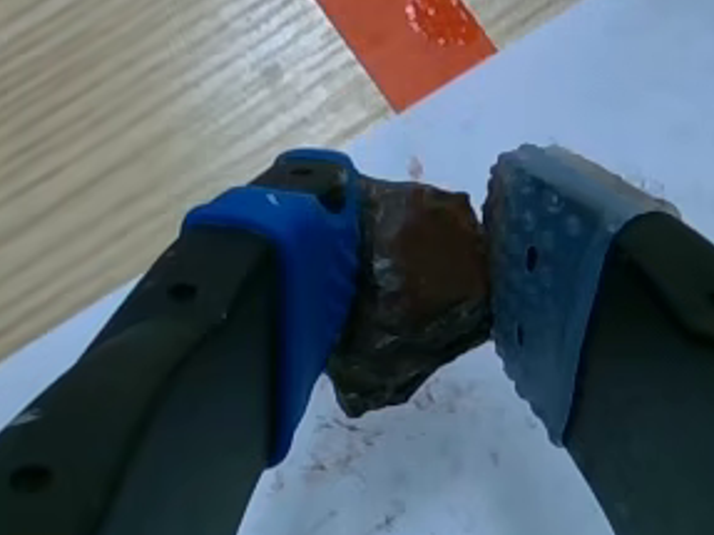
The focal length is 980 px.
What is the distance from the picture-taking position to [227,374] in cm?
10.3

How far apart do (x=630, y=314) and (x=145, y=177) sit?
0.082 metres

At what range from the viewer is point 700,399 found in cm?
9.6

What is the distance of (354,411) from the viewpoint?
0.152 metres

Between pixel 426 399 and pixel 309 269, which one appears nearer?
pixel 309 269

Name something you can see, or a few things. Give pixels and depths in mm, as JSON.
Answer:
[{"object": "reddish-brown mineral", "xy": [416, 297], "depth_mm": 139}]

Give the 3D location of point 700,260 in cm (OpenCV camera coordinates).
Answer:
(3.6, -0.1, 10.4)

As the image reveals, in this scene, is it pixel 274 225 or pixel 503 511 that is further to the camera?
pixel 503 511

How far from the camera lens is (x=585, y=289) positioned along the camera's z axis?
0.114 m

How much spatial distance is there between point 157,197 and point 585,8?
7.6cm

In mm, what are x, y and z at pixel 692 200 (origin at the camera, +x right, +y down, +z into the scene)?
(52, -11, 153)

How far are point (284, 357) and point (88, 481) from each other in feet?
0.154

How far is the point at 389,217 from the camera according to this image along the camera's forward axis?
0.140m

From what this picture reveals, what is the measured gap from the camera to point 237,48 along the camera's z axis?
0.159 m

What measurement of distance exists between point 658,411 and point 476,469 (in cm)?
4.6

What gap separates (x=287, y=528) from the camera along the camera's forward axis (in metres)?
0.144

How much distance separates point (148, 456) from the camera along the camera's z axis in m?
0.082
